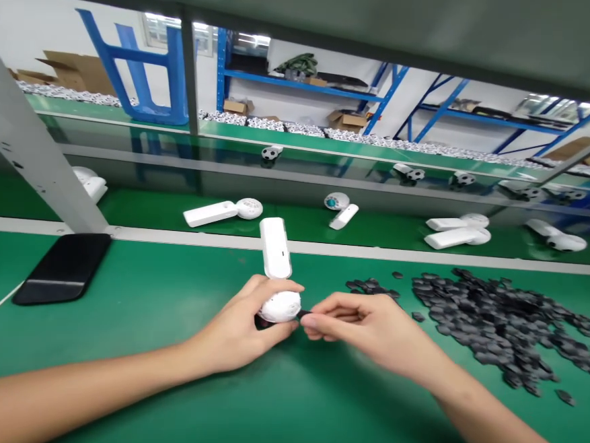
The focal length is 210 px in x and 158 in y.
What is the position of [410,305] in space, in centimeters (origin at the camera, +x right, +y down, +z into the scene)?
(19.8, 19.4, 39.9)

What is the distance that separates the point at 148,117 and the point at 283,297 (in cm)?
121.3

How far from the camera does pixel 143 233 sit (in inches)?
14.01

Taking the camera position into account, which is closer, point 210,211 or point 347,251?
point 210,211

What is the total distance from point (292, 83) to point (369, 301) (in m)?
2.800

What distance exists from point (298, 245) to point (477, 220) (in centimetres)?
53.8

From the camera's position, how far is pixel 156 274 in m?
0.302

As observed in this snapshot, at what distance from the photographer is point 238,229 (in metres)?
0.488

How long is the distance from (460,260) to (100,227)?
78.3cm

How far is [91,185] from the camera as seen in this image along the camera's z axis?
0.390m

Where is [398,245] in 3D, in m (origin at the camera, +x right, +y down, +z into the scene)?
(0.260, 0.080, 0.577)

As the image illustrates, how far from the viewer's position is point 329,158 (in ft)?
9.153

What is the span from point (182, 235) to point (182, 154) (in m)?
0.854

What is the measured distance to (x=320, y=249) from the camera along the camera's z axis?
0.496 metres

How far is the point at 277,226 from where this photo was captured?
28.8 centimetres

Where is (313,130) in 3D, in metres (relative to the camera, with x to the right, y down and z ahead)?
(0.178, -1.259, 2.215)

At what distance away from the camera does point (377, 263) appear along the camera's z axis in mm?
477

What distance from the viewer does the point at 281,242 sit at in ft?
0.927

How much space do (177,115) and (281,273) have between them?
43.08 inches
